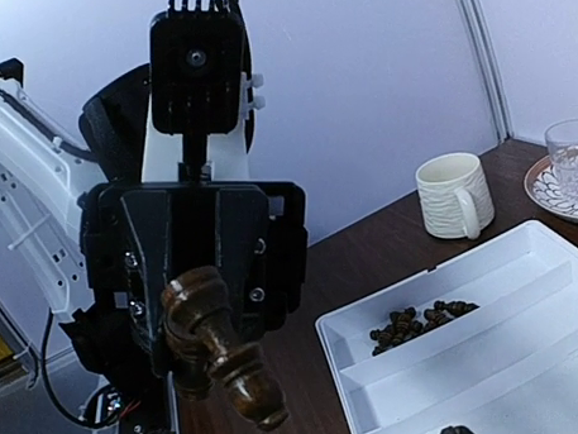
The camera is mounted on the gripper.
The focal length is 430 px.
distance the spot at x=479, y=93 to the white tray at x=524, y=430 - 68 cm.
d(the white mug at x=454, y=194, the spot at x=393, y=381) - 25 cm.
the white mug at x=454, y=194 observed depth - 51 cm.
the white tray at x=524, y=430 depth (from camera) - 27 cm.
further back: the spot at x=123, y=399 or the spot at x=479, y=93 - The spot at x=479, y=93.
the spot at x=393, y=381 behind the spot at x=216, y=359 (depth) - 28 cm.
the spot at x=237, y=125 distance from viewpoint - 19 cm.
depth separation the spot at x=238, y=37 to the spot at x=99, y=253 - 3 cm.
